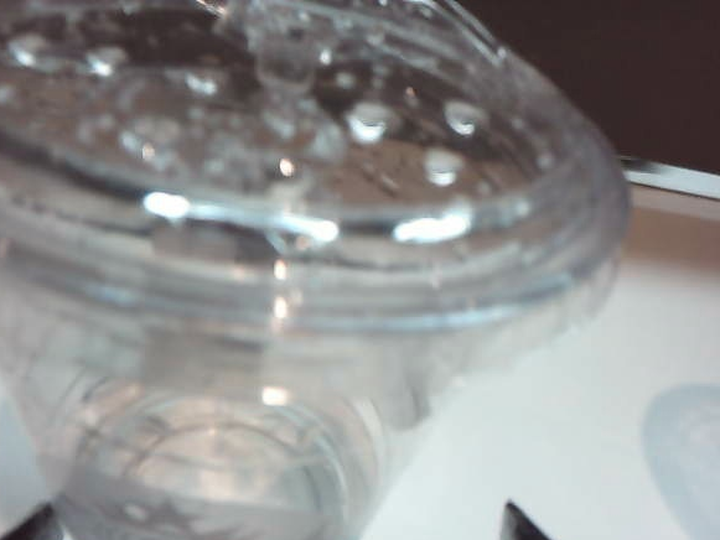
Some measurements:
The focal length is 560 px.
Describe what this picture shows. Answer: A clear plastic cup with a lid fills much of the view, seen from close up and slightly blurred. It appears to be on a white surface, with a dark brown area behind it. Dark tips, probably parts of the gripper, poke in at the bottom edge.
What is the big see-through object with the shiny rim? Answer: It is a clear plastic cup with a lid on it.
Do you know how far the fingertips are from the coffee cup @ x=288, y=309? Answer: 5.3 in
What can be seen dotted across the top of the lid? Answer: Clear droplets or small bumps that catch the light are scattered across it.
